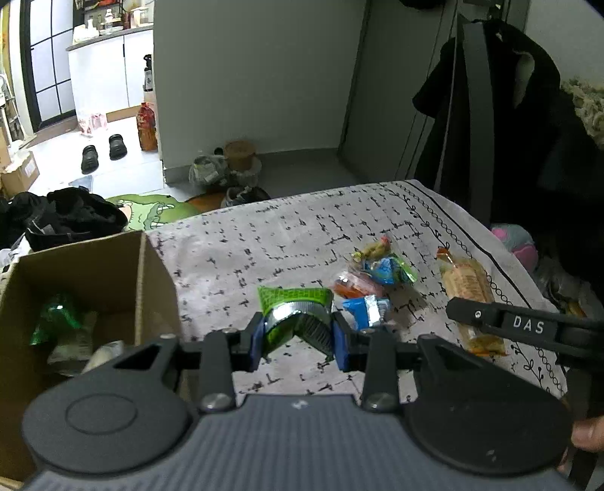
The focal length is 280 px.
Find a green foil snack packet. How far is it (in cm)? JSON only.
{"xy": [301, 312], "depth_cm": 12.7}
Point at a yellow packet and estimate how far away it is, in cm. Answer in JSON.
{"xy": [464, 277], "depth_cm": 20.8}
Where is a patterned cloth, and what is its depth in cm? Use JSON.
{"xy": [296, 241], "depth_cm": 33.9}
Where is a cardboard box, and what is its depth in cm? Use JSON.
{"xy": [118, 277], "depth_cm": 21.4}
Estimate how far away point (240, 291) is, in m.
0.28
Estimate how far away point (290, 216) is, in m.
0.36
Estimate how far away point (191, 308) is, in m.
0.26
